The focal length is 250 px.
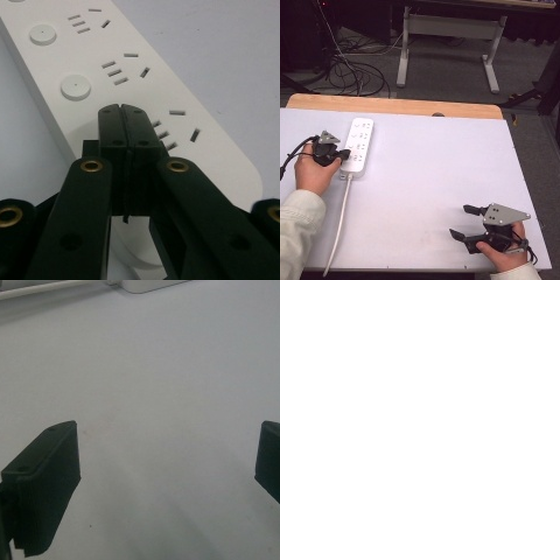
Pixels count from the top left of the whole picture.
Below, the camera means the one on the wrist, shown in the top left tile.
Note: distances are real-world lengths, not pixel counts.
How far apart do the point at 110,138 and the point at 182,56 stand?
130 millimetres

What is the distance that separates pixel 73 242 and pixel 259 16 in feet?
0.803

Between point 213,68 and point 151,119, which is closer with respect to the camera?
point 151,119

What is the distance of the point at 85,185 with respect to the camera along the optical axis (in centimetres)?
6.6

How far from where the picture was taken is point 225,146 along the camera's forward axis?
12.1 cm

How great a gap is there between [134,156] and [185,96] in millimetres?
61

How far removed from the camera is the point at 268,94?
0.187m

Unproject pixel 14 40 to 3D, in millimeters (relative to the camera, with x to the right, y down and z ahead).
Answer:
(-69, -55, 131)

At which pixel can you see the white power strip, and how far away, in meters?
[130, 88], 0.127 meters

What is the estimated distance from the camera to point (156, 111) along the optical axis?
123 mm

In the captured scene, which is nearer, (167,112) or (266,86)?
(167,112)

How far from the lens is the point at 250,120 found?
6.82 inches

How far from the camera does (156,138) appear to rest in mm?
86

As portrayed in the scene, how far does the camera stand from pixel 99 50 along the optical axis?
0.136 m

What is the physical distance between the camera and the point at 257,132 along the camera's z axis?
0.169 m

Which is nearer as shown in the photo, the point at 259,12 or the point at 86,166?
the point at 86,166

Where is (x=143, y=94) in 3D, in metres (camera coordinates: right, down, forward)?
(0.002, -0.022, 0.126)
